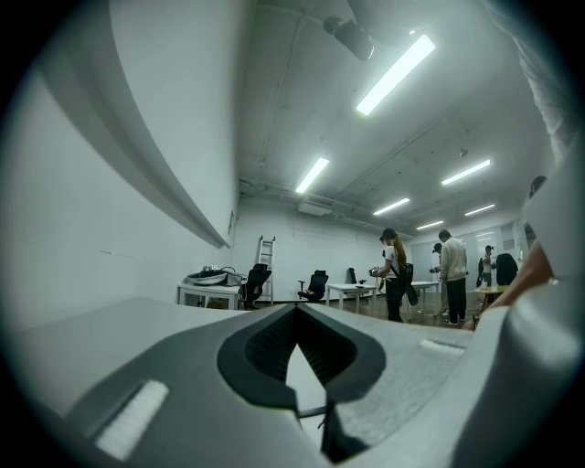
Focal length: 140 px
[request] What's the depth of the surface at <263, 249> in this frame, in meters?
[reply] It's roughly 3.504 meters from the lens.
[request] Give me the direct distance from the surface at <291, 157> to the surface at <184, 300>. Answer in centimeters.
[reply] It's about 288.3 centimeters.
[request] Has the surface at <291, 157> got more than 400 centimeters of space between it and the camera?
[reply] No
